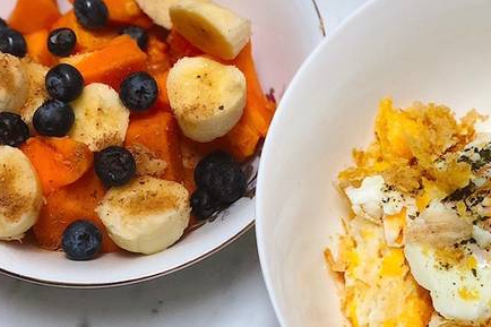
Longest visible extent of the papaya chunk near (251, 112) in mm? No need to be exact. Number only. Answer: 39
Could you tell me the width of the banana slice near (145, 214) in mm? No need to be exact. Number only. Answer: 29
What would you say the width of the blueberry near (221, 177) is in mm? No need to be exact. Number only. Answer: 18
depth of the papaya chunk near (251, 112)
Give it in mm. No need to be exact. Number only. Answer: 531
